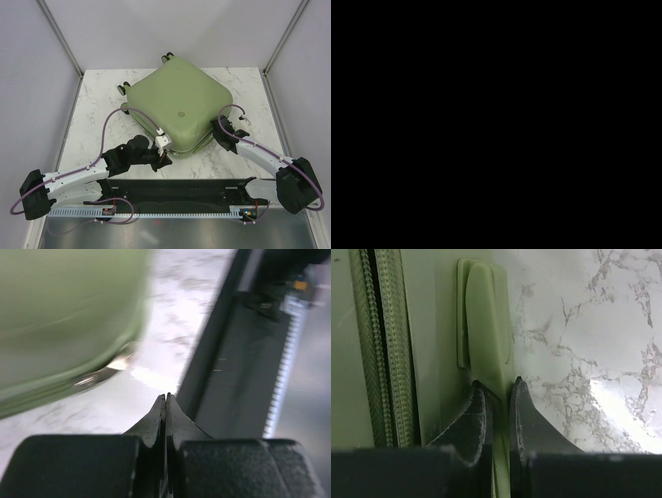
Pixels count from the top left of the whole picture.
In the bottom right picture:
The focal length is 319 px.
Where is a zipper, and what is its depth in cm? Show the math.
Pixel: (384, 311)
Endpoints: (354, 299), (405, 291)
Span in the image = sqrt((405 - 354)^2 + (299 - 291)^2) = 52 px
True span ≈ 1.6 cm
Distance = focal length * true span / span in the image = 319 * 1.6 / 52 = 9.8 cm
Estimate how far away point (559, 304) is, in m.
0.19
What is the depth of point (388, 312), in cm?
10.4
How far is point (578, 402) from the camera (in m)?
0.20
